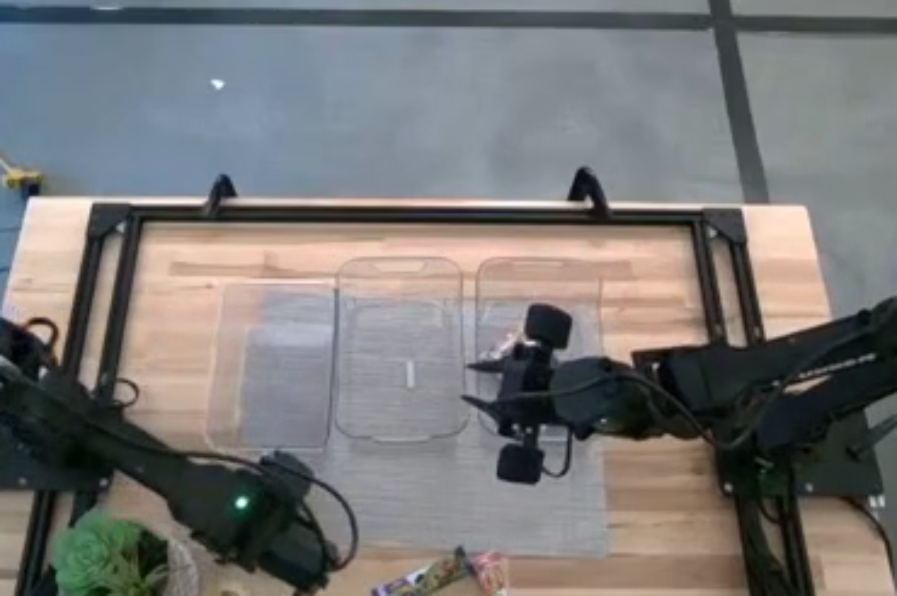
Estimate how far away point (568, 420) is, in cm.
76.7
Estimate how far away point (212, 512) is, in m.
0.703
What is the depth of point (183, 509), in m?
0.693
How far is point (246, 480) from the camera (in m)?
0.721
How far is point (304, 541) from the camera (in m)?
0.770
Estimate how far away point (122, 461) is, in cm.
67.2
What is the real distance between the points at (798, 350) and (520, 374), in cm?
25.0
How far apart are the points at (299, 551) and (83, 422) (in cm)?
23.9
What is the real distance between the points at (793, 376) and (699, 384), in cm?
8.0
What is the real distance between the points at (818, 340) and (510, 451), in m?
0.303
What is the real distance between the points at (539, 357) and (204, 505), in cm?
37.2
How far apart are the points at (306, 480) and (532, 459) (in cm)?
25.5
